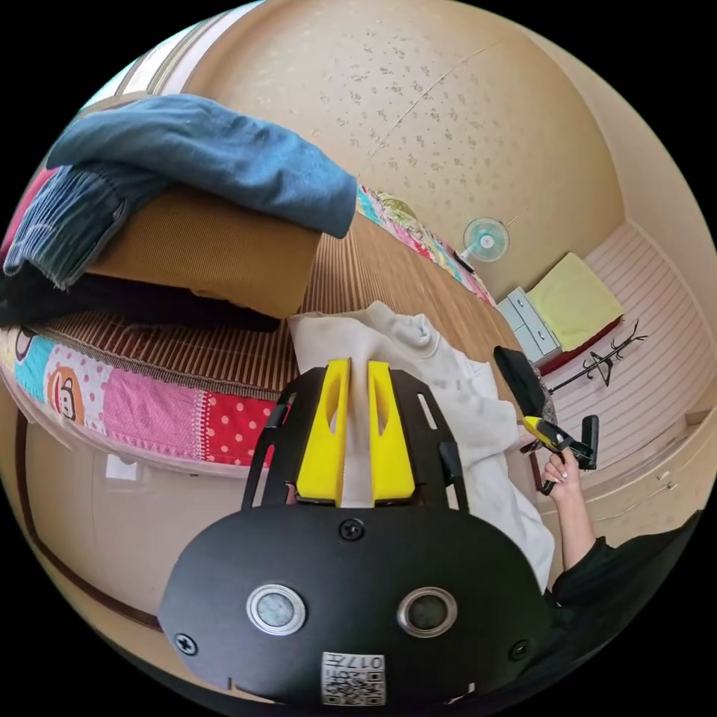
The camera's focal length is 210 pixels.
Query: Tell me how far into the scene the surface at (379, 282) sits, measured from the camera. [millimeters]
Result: 587 millimeters
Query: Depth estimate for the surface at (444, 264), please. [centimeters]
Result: 129.7 centimeters
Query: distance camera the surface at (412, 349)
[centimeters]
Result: 45.6 centimeters
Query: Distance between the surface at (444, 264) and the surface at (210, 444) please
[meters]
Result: 1.547 meters
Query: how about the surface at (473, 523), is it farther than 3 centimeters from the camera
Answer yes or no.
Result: yes
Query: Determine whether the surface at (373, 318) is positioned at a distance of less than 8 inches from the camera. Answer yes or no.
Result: no
